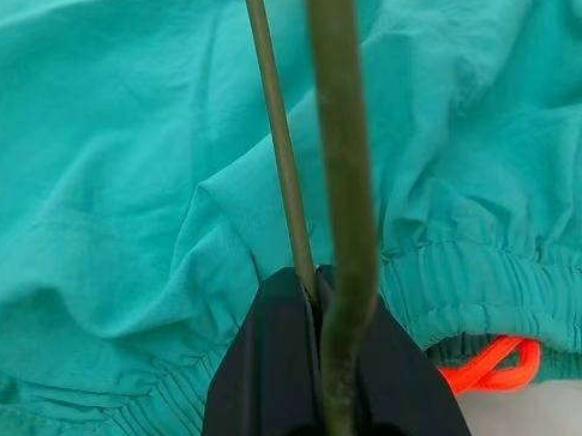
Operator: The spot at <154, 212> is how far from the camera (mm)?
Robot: 125
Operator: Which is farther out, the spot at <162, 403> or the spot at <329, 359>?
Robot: spot at <162, 403>
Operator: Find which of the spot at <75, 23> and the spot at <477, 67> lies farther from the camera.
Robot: spot at <75, 23>
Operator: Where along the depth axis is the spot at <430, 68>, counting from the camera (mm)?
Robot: 118
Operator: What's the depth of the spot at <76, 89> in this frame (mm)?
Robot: 148
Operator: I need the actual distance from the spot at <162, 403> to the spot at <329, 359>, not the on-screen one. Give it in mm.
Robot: 53
